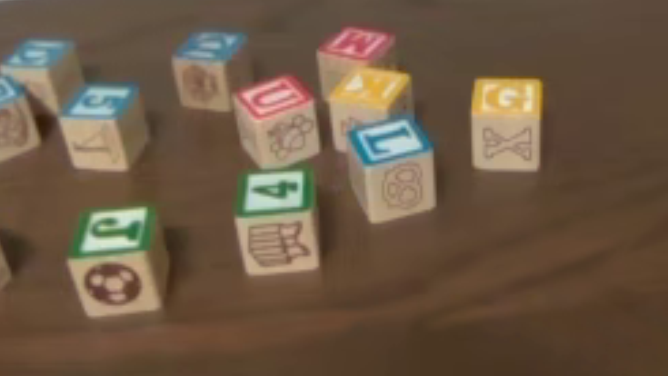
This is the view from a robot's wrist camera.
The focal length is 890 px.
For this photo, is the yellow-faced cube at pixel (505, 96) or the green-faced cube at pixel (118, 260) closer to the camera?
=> the green-faced cube
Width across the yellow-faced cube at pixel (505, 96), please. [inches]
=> 1.2 inches
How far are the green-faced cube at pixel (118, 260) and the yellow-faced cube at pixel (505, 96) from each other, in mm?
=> 179 millimeters
